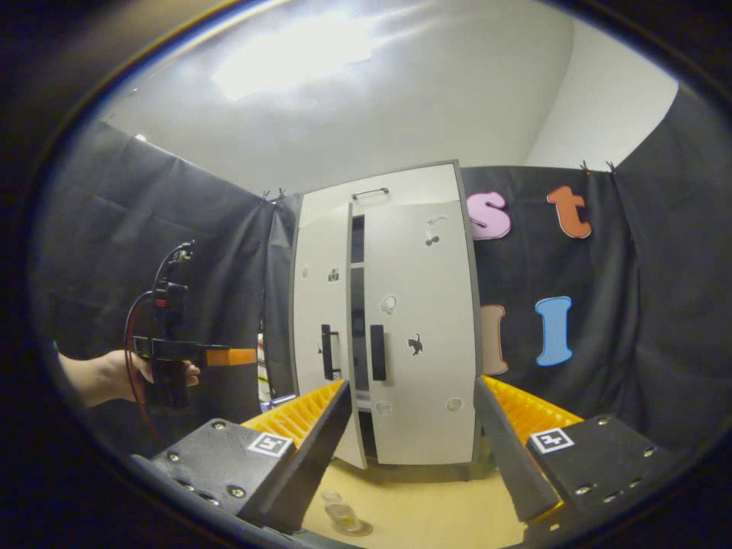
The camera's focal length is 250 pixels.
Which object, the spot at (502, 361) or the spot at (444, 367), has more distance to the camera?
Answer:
The spot at (502, 361) lies farther out.
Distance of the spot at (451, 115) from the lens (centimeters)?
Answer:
Looks like 176.2 centimetres.
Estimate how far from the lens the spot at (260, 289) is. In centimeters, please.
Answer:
103.4 centimetres or so.
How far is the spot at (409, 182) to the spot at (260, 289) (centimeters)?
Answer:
Looks like 79.9 centimetres.
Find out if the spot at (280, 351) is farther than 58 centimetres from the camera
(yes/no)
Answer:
Yes.
